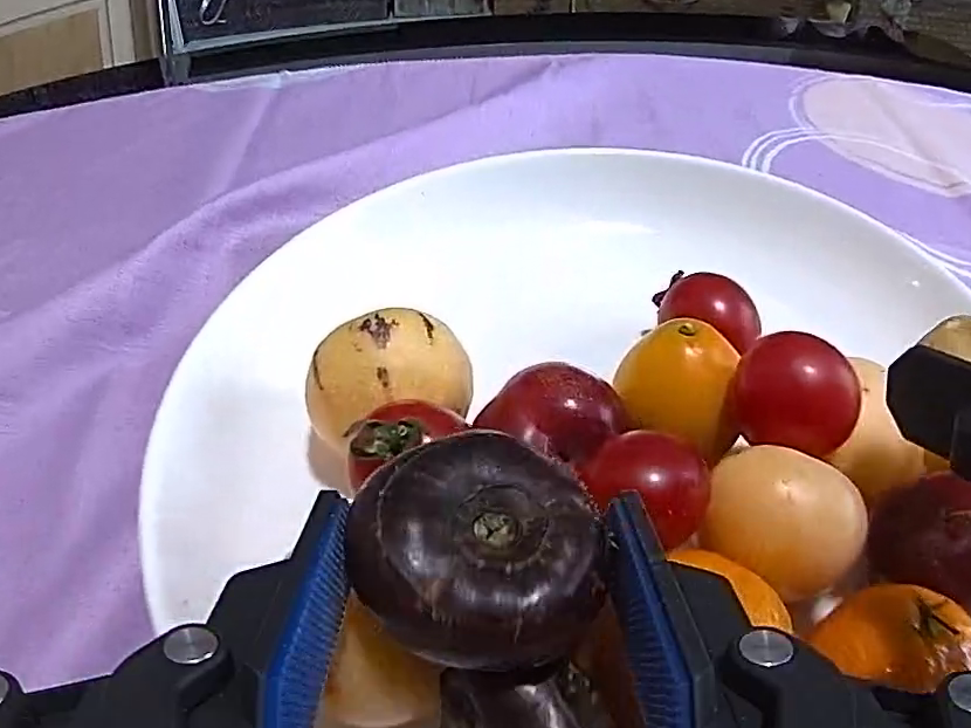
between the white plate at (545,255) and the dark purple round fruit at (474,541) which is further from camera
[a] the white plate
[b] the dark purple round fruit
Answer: a
